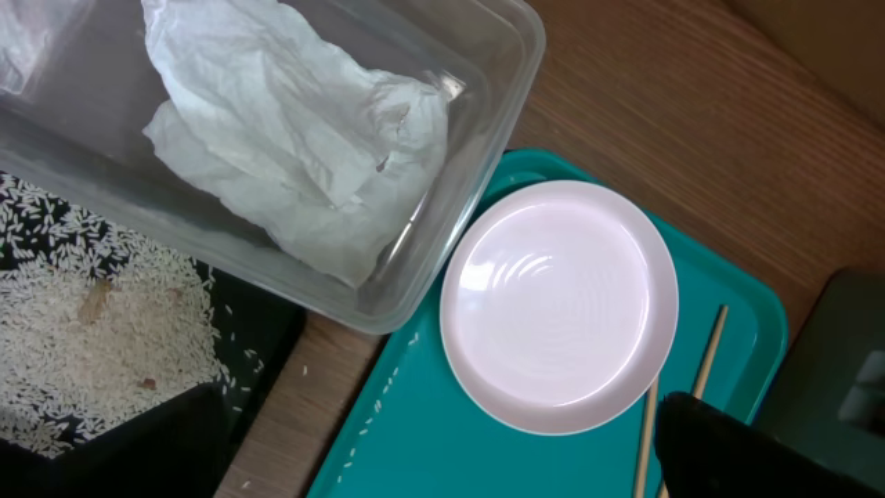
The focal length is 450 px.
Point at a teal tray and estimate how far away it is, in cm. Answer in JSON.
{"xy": [422, 447], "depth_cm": 33.4}
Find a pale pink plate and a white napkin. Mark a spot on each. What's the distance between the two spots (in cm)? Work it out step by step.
Pale pink plate: pixel (560, 309), depth ≈ 34.7 cm
White napkin: pixel (302, 133), depth ≈ 24.9 cm
Gap in the image plane ≈ 20.2 cm
Depth gap = 34.7 - 24.9 = 9.8 cm
Distance = √(gap in the image plane² + depth gap²) = √(20.2² + 9.8²) = 22.5 cm
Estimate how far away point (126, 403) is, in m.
0.29
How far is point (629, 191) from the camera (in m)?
0.36
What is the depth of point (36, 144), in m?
0.27
